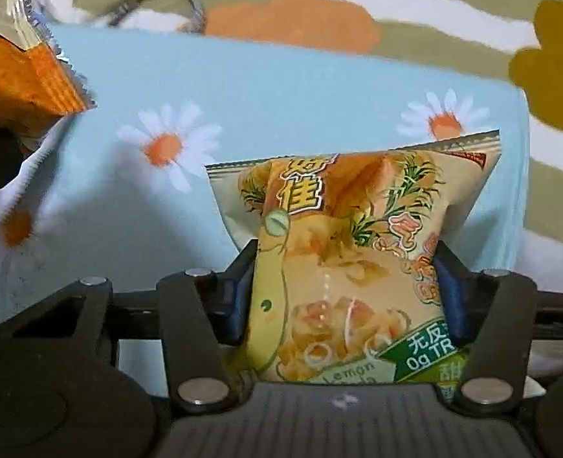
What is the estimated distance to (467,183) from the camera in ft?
0.411

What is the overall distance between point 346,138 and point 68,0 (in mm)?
568

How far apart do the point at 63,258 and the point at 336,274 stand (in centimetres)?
16.9

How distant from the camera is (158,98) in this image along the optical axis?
264 millimetres

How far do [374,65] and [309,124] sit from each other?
0.057 metres

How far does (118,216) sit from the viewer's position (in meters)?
0.233

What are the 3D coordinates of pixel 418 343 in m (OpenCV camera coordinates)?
(0.029, 0.026, 0.102)

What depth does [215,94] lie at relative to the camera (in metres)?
0.262

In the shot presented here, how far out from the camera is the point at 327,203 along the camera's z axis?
123 mm

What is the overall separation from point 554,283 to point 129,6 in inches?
24.48

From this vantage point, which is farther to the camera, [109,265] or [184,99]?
[184,99]

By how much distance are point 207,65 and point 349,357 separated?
8.61 inches

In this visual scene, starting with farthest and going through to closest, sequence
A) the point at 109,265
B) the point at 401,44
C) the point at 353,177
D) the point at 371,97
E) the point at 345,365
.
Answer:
the point at 401,44 > the point at 371,97 > the point at 109,265 > the point at 353,177 > the point at 345,365

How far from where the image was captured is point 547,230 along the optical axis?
404mm

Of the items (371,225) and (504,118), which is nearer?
(371,225)

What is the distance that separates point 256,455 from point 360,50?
514 millimetres

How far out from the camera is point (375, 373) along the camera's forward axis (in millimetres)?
102

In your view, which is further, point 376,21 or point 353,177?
point 376,21

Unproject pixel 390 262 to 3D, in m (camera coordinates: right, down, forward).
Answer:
(0.025, 0.008, 0.112)

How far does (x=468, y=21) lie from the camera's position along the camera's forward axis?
507mm

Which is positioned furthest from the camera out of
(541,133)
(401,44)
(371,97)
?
(401,44)

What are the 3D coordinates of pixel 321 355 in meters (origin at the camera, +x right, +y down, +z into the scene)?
(0.008, 0.028, 0.103)

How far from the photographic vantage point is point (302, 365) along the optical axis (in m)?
0.103
